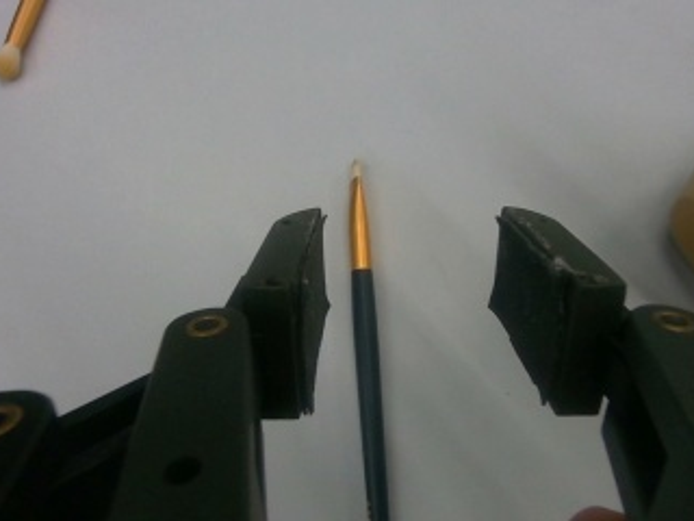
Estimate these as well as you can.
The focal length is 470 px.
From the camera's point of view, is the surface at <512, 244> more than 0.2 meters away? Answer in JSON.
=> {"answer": false}
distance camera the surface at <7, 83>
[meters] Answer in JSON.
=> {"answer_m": 0.210}
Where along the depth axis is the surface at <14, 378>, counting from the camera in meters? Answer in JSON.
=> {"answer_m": 0.169}
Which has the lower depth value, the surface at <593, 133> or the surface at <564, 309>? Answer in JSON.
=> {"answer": "surface at <564, 309>"}
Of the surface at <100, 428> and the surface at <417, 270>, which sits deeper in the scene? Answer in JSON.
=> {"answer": "surface at <417, 270>"}
